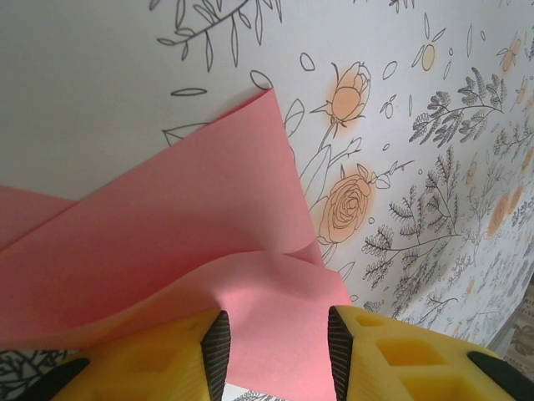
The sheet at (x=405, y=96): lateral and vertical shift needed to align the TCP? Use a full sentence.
The planar move that aligns the end effector with the sheet at (x=405, y=96) is 1.9 inches right and 2.1 inches up.

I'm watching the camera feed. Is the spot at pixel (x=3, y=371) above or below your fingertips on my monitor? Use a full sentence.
The spot at pixel (x=3, y=371) appears below the fingertips in the 2D image.

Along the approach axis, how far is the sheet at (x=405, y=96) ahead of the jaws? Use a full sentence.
The forward distance from the fingertips along the gripper's axis to the sheet at (x=405, y=96) is 2.2 inches.

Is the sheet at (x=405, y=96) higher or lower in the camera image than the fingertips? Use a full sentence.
In the camera image, the sheet at (x=405, y=96) appears higher than the fingertips.

